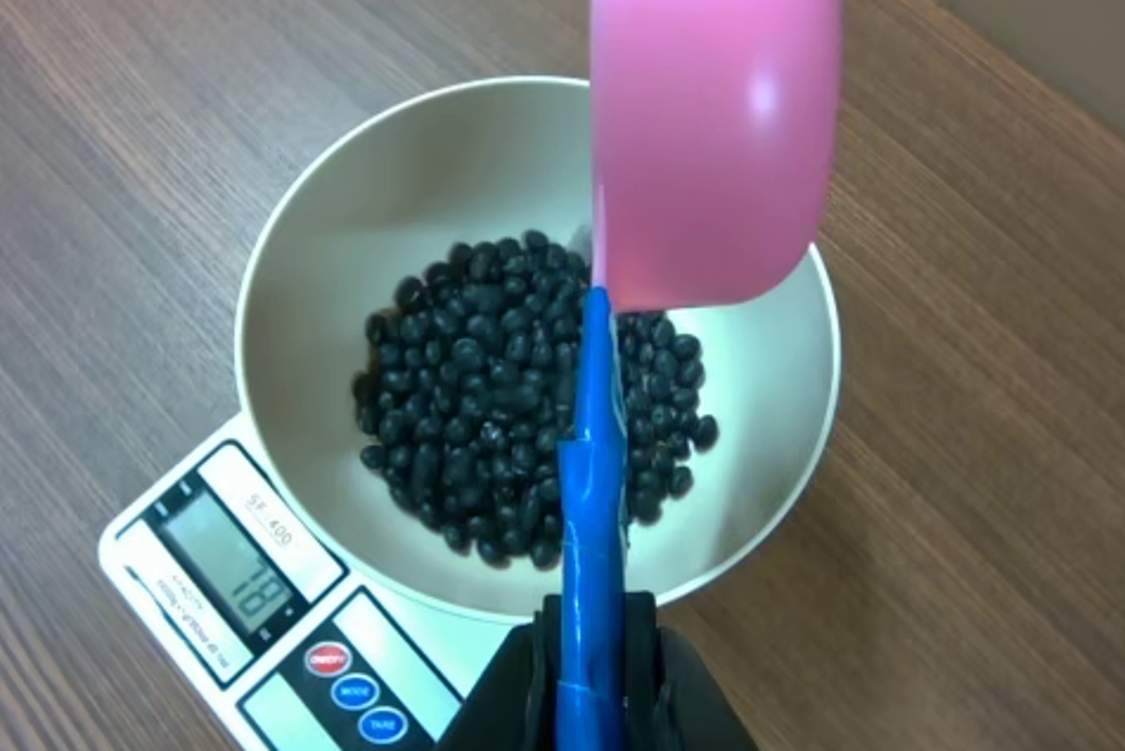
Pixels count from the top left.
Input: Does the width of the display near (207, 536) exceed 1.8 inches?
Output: No
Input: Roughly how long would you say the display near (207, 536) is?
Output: About 1.9 inches
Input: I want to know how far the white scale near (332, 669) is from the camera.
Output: About 10.0 inches
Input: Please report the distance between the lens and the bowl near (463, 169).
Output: About 10.4 inches
